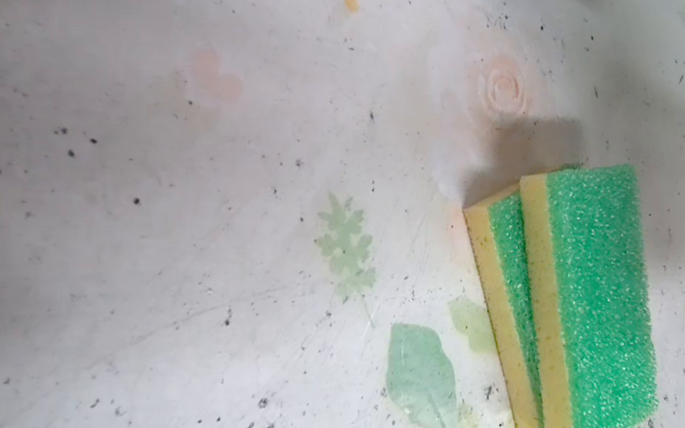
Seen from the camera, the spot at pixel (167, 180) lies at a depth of 6.3 in.
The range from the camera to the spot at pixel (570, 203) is 7.8 in.
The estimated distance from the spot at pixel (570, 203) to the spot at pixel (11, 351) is 7.0 in.
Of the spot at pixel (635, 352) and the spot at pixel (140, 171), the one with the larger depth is the spot at pixel (635, 352).
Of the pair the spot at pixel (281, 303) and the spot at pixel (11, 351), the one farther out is the spot at pixel (281, 303).
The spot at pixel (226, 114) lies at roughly 6.7 in from the camera.
